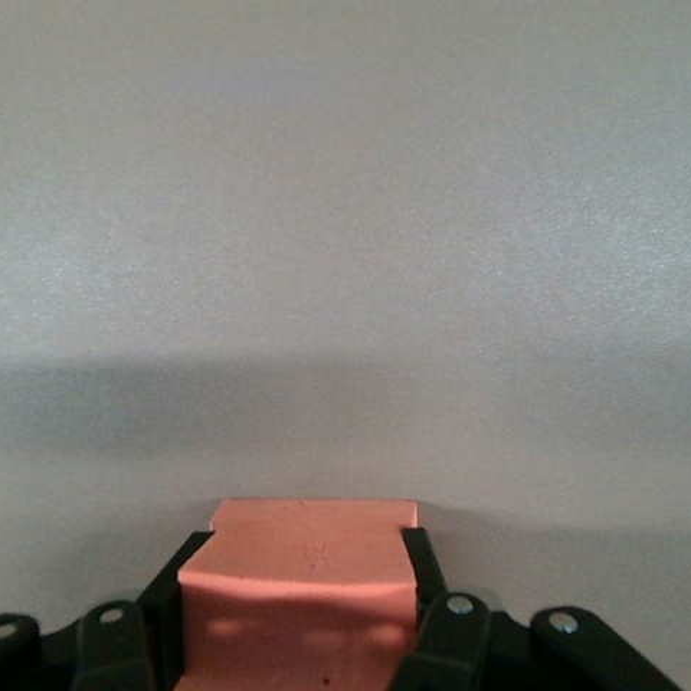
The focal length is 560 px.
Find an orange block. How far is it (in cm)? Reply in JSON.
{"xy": [298, 596], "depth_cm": 11.5}
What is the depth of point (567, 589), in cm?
16.9
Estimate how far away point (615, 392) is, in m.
0.166
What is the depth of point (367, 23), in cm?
16.9
